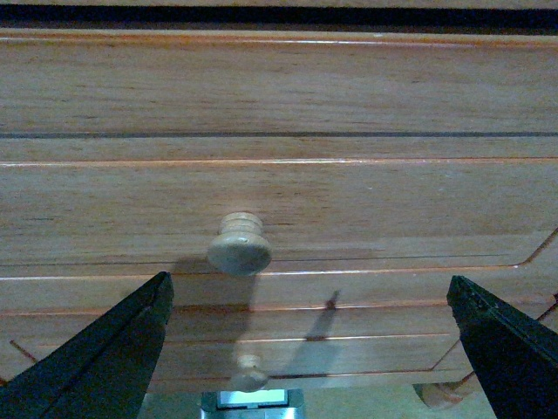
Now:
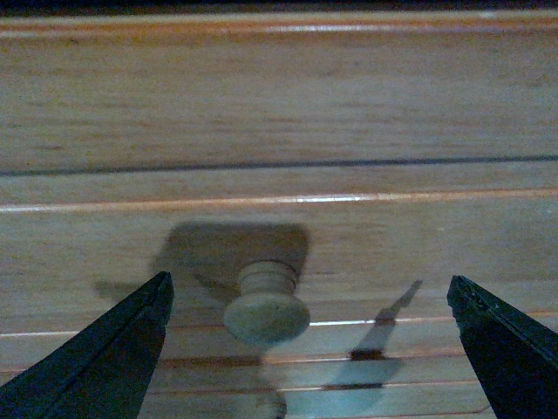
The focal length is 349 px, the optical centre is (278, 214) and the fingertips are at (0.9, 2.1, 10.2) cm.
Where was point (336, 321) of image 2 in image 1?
[297, 270]
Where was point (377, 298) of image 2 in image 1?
[328, 249]
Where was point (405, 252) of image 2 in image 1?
[345, 207]
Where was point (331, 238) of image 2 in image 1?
[288, 194]
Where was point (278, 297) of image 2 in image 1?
[247, 234]
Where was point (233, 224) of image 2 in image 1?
[215, 180]
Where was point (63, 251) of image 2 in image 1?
[86, 200]
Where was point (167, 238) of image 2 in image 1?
[165, 191]
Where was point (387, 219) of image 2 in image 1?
[329, 179]
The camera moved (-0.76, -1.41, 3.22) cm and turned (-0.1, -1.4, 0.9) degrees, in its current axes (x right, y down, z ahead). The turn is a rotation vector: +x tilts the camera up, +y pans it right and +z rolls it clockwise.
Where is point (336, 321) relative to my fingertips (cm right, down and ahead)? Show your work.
In image 1: (297, 270)
Lens distortion: small
Corrected for the turn = (297, 270) rotated by (0.1, 1.4, -0.9) degrees = (306, 269)
Shift in y = 269 − 321 = -52 px
Pixels from centre = 269 − 214 = 55 px
Depth = (focal length × move down − pixels from centre × move ahead) ÷ shift = (349 × (-1.41) − 55 × 3.22) ÷ (-52) = (-492.09 − 177.1) ÷ (-52) = -669.19 ÷ (-52) = 12.9 cm
Right of the camera = (x − centre x) × depth ÷ focal length = (336 − 278) × 12.9 ÷ 349 = 2.1 cm
Down from the camera = (y − centre y) × depth ÷ focal length = (321 − 214) × 12.9 ÷ 349 = 4.0 cm
Offset = (right, down, depth) − fingertips = (2.1, 4.0, 12.9) − (0.9, 2.1, 10.2) = (1.2, 1.9, 2.7) cm
Between the fingers? no
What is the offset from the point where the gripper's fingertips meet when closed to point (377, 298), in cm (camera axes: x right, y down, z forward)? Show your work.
In image 1: (328, 249)
Lens distortion: small
Corrected for the turn = (328, 249) rotated by (0.1, 1.4, -0.9) degrees = (337, 248)
Shift in y = 248 − 298 = -50 px
Pixels from centre = 248 − 214 = 34 px
Depth = (focal length × move down − pixels from centre × move ahead) ÷ shift = (349 × (-1.41) − 34 × 3.22) ÷ (-50) = (-492.09 − 109.48) ÷ (-50) = -601.57 ÷ (-50) = 12.0 cm
Right of the camera = (x − centre x) × depth ÷ focal length = (377 − 278) × 12.0 ÷ 349 = 3.4 cm
Down from the camera = (y − centre y) × depth ÷ focal length = (298 − 214) × 12.0 ÷ 349 = 2.9 cm
Offset = (right, down, depth) − fingertips = (3.4, 2.9, 12.0) − (0.9, 2.1, 10.2) = (2.5, 0.8, 1.8) cm
Between the fingers? maybe
